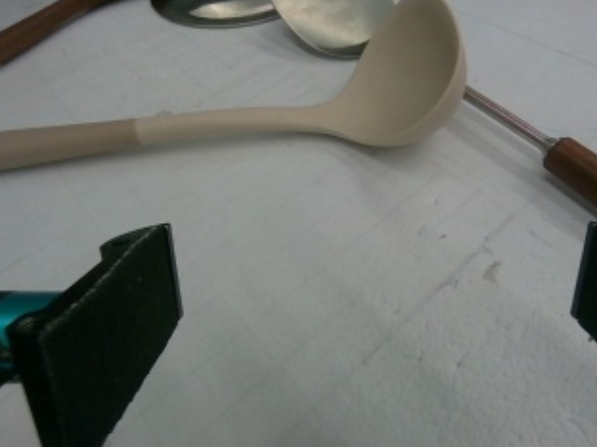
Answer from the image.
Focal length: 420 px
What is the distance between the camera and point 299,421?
Estimated at 13.9 cm.
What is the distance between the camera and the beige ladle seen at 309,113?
Estimated at 21.8 cm.
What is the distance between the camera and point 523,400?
Estimated at 13.3 cm.
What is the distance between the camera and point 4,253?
Estimated at 20.1 cm.
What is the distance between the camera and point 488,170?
Estimated at 19.4 cm.
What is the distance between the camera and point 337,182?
Estimated at 20.2 cm.
